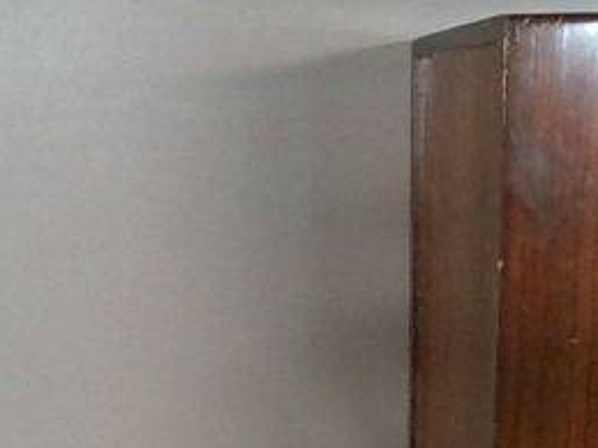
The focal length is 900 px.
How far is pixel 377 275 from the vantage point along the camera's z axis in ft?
2.086

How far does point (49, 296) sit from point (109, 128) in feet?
0.414

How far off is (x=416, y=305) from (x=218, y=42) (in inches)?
8.83

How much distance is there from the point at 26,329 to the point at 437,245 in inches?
11.55

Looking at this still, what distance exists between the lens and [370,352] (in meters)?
0.643

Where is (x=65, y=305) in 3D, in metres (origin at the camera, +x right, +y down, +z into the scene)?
(-0.165, 0.058, 0.624)

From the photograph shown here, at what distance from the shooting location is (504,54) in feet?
1.345

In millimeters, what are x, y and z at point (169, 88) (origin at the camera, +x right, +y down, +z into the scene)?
(-88, -91, 608)

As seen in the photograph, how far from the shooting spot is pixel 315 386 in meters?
0.644

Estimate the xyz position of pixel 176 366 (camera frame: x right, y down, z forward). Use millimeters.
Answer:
(-88, 102, 635)

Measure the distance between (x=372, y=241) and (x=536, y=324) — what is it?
218 mm

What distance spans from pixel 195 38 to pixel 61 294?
0.657 feet

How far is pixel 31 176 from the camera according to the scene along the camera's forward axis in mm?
610

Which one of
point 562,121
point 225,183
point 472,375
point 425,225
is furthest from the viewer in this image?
point 225,183

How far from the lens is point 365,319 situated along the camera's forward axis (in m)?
0.640

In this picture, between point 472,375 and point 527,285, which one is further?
point 472,375

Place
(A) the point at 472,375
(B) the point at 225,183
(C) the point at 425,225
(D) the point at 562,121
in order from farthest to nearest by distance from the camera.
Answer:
(B) the point at 225,183
(C) the point at 425,225
(A) the point at 472,375
(D) the point at 562,121

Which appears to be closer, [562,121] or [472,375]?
[562,121]

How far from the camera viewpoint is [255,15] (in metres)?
0.605

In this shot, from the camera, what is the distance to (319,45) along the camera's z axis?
0.610 meters

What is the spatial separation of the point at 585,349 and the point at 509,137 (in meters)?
0.108

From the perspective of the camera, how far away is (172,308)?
629 millimetres

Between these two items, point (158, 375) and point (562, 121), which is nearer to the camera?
point (562, 121)
